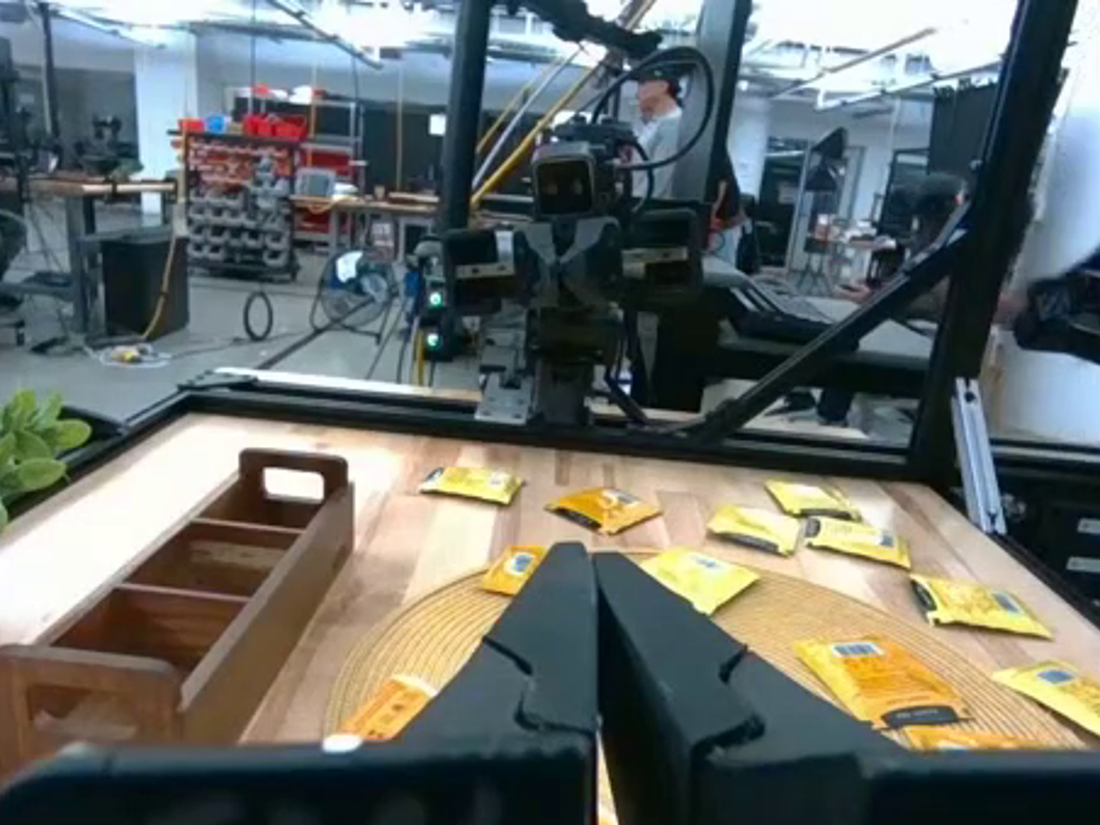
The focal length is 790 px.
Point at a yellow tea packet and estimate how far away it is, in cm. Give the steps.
Pixel: (955, 599)
Edges: (918, 598), (1033, 614)
Span in pixels = √((1033 - 918)² + (614 - 598)²) = 116 px
True span ≈ 8.0 cm
Depth = focal length × true span / span in pixels = 790 × 8.0 / 116 = 54.5 cm
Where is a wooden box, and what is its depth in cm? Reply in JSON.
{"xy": [149, 670], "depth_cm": 29.7}
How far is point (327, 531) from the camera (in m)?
0.477
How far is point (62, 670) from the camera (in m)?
0.302
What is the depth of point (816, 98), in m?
4.039
